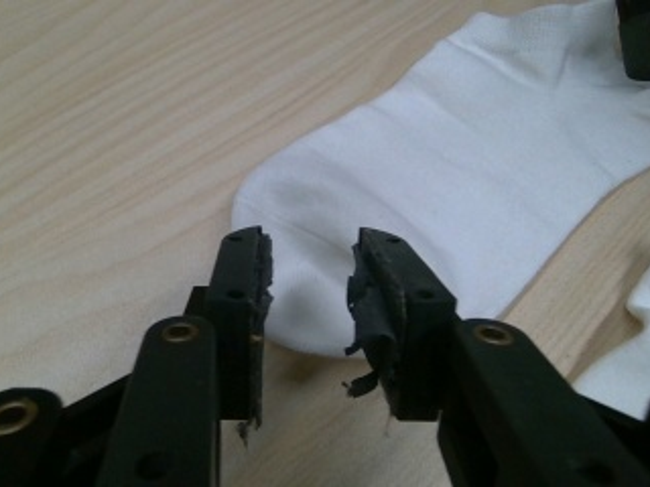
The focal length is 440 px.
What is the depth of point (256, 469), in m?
0.107
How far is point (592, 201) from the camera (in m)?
0.150
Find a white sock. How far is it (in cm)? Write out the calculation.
Location: (468, 165)
Endpoints: (387, 92), (522, 287)
Apparent span = sqrt((522 - 387)**2 + (287 - 92)**2) = 237 px
Actual span ~ 8.5 cm
Distance = focal length * actual span / apparent span = 440 * 8.5 / 237 = 15.8 cm
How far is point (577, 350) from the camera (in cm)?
12.5
